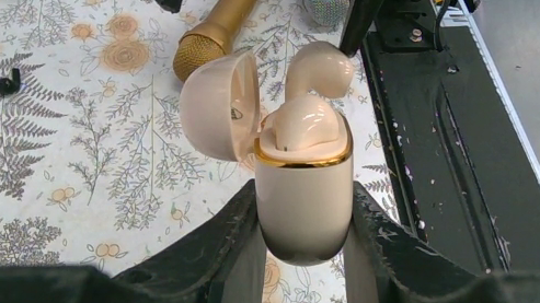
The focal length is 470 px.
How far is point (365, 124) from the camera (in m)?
0.440
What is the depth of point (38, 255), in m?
0.337
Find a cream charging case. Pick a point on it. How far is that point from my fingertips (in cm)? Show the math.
Where the fingertips would meet: pixel (304, 191), depth: about 14.9 cm
Cream charging case: pixel (303, 178), depth: about 9.6 cm
Forward = object depth - fingertip depth = 9.6 - 14.9 = -5.3 cm
Right of the fingertips: about 0.1 cm
Down from the fingertips: about -0.9 cm
Distance = sqrt(forward^2 + right^2 + down^2) = sqrt((-5.3)^2 + 0.1^2 + (-0.9)^2) = 5.4 cm
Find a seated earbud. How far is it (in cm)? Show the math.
Pixel: (307, 126)
Opposite edges: (273, 129), (336, 113)
Size in pixels = sqrt((336 - 273)^2 + (129 - 113)^2) = 65 px
Actual size: about 1.5 cm
Depth = focal length * actual size / size in pixels = 470 * 1.5 / 65 = 10.8 cm
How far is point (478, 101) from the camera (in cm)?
46.8
